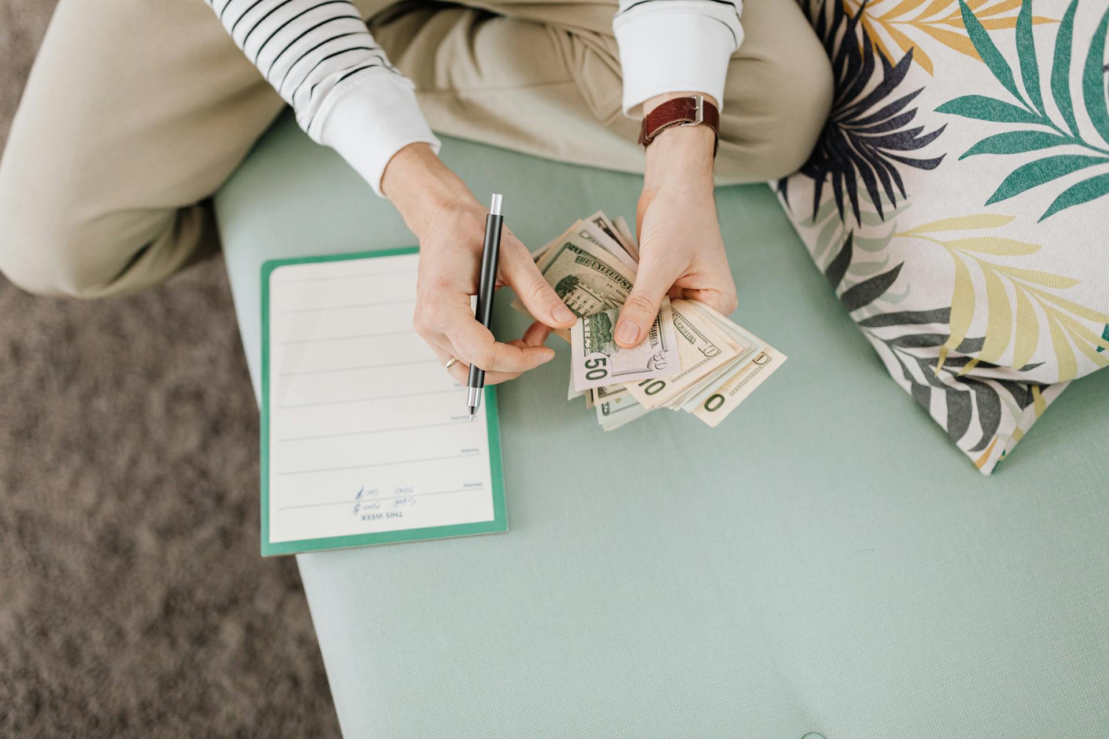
Report the depth value at the wristwatch seen at <681, 118>. Roughly is fine. Answer in a sentence. The wristwatch seen at <681, 118> has a depth from the camera of 52 cm.
I want to know how far the black pen seen at <486, 297> is from the wristwatch seen at <681, 118>. Roughly is fine. Answer in a sentence. The actual distance between the black pen seen at <486, 297> and the wristwatch seen at <681, 118> is close to 18 cm.
what is distance of the black pen seen at <486, 297> to the camera
Roughly is fine. Answer in a sentence. The range from the camera to the black pen seen at <486, 297> is 48 cm.
Range to the fan of dollar bills seen at <670, 347>? Roughly is fine. Answer in a sentence. The fan of dollar bills seen at <670, 347> sits 49 cm from the camera.
